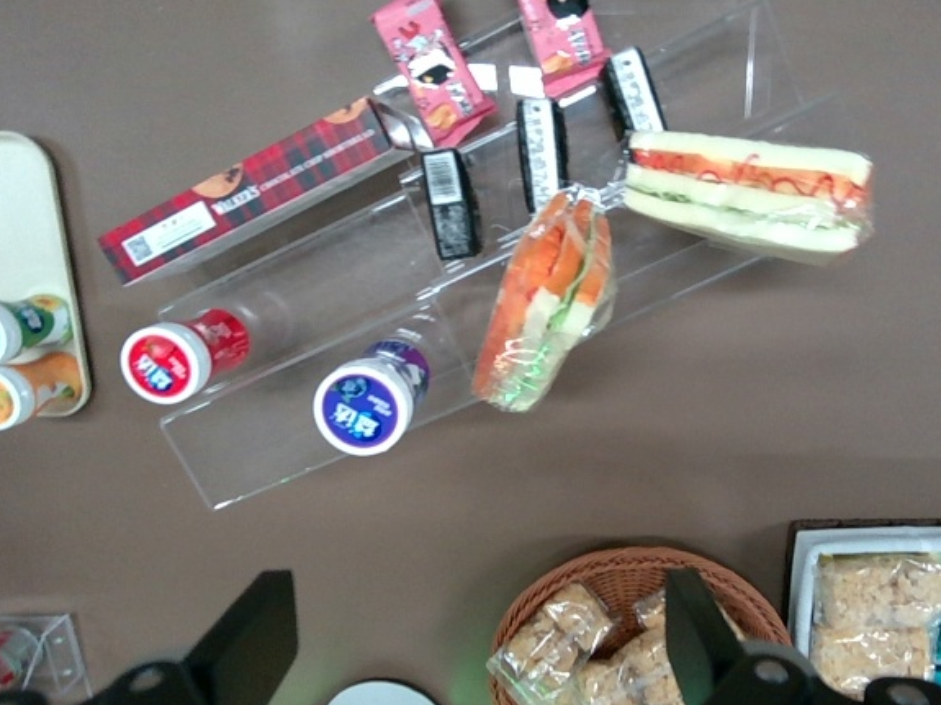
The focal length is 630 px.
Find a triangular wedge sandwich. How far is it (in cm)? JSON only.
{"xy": [544, 301], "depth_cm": 32.9}
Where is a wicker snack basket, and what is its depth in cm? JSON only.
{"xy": [634, 637], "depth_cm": 61.9}
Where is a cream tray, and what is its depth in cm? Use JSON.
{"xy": [28, 260], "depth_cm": 59.1}
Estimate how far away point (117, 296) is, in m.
0.597
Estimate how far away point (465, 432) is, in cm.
61.3
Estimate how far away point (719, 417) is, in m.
0.596
